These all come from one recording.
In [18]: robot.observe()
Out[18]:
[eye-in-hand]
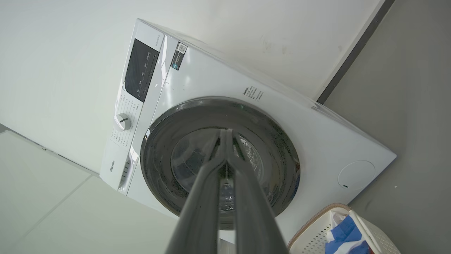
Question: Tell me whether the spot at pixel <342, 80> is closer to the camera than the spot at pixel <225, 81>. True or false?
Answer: false

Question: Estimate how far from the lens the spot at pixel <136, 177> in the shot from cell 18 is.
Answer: 61.6 cm

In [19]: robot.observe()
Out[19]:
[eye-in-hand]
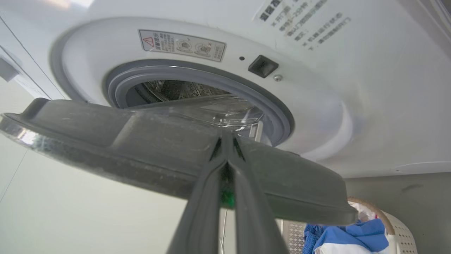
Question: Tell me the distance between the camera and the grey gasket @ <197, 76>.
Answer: 19.5 cm

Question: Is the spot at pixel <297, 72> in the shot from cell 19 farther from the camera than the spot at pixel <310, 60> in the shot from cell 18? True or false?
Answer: false

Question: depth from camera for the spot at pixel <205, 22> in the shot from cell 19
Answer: 11.2 cm

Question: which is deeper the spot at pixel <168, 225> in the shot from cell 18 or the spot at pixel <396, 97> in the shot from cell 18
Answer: the spot at pixel <168, 225> in the shot from cell 18

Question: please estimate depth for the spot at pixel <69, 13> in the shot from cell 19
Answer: 12.3 cm

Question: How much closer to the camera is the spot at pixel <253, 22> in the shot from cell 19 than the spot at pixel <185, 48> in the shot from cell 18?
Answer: 32.5 cm

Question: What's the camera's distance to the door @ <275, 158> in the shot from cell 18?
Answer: 49.0 cm

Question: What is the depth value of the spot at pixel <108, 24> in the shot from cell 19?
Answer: 14.3 cm

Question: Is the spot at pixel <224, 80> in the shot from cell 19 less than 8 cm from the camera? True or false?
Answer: false

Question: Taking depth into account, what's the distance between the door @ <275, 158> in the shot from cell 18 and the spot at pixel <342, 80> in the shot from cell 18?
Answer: 77.0 cm

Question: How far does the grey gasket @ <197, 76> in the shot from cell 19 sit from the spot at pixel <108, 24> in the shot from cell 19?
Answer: 9.0 cm

